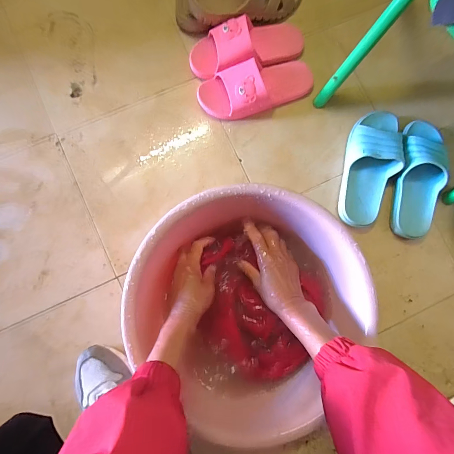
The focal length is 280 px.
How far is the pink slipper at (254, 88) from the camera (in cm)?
53.6
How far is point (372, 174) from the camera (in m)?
0.503
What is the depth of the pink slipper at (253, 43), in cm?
54.7
